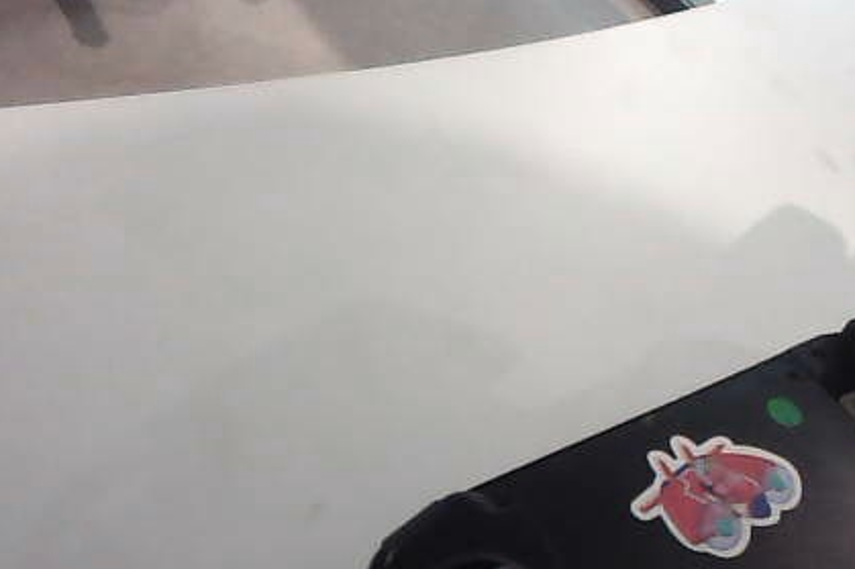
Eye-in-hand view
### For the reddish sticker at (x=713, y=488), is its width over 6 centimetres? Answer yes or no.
no

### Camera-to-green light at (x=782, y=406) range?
approximately 26.8 centimetres

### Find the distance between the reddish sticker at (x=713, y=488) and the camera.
approximately 24.0 centimetres

